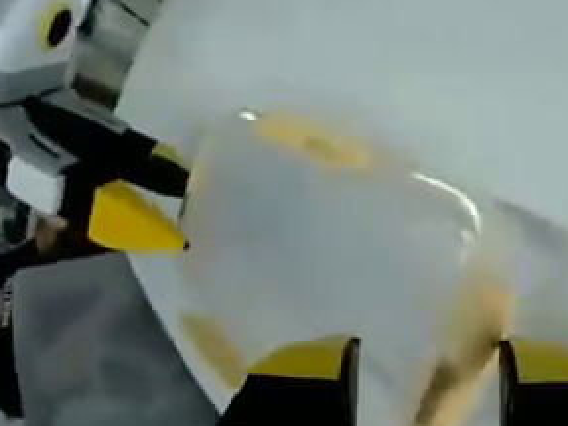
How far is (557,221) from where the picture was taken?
150 millimetres

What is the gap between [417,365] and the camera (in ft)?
0.625

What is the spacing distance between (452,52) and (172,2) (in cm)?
56.0

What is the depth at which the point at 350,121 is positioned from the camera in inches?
9.94

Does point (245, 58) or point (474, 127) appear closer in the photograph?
point (474, 127)

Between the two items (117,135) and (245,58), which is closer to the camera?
(117,135)

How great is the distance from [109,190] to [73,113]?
83mm

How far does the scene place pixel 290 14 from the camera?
33.0 cm

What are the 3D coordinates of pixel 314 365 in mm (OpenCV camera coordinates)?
(6, 39, 102)

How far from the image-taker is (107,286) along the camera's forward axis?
19.93 inches

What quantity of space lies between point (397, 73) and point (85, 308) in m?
0.446

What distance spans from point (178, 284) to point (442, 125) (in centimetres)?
29.2

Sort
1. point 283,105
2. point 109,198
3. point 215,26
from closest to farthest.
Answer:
point 109,198 → point 283,105 → point 215,26

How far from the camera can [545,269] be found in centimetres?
15.2

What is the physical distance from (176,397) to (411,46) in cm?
37.7

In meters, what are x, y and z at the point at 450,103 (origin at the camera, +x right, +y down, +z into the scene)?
(0.086, -0.057, 0.199)

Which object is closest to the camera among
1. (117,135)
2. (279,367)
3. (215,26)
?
(279,367)

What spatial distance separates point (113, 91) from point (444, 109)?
6.515 ft

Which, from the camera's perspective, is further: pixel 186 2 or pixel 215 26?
pixel 186 2

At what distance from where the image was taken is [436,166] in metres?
0.201

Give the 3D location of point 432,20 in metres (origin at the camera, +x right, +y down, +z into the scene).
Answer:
(0.083, -0.114, 0.216)

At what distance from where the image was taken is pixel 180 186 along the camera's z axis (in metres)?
0.256

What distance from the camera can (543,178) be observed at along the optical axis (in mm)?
157
